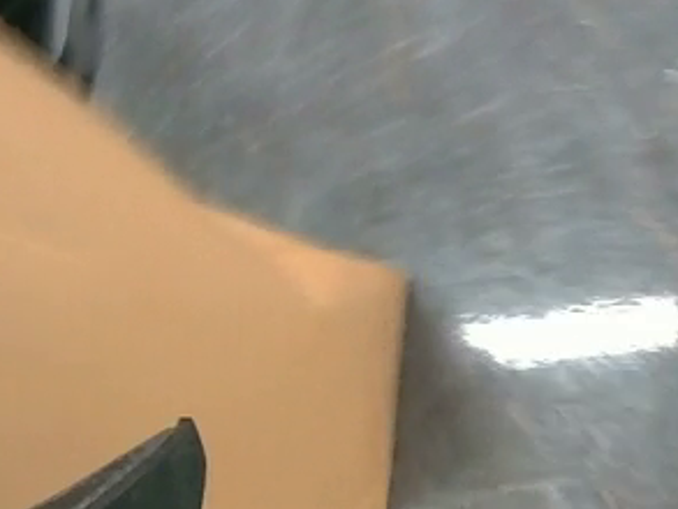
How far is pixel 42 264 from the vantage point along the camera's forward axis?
0.693ft

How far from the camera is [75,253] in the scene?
21.9 centimetres

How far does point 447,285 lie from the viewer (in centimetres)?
40.3

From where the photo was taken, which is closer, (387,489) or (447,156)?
(387,489)

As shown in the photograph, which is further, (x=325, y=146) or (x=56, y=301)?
(x=325, y=146)

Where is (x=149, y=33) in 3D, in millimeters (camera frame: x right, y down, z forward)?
(-103, -121, 529)

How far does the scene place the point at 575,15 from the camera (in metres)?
0.418

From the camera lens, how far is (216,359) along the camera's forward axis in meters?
0.263

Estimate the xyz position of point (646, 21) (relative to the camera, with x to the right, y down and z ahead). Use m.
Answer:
(0.138, -0.105, 0.402)

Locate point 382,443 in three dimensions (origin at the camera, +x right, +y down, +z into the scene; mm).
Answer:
(18, 78, 369)

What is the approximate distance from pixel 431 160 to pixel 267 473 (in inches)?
7.45

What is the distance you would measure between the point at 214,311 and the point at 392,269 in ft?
0.497

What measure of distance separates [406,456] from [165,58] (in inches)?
10.38

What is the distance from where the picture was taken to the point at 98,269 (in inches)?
8.86

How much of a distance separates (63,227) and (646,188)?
0.829ft

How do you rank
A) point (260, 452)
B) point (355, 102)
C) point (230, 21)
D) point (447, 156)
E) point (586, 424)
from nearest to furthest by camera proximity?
1. point (260, 452)
2. point (586, 424)
3. point (447, 156)
4. point (355, 102)
5. point (230, 21)

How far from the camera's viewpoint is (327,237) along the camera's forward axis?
0.438 metres

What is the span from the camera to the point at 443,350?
1.291ft

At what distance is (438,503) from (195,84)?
26.1 cm

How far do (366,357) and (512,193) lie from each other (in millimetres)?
109

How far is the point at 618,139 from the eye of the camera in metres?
0.390

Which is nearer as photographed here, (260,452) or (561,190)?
(260,452)

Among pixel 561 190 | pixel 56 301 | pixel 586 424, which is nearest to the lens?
pixel 56 301
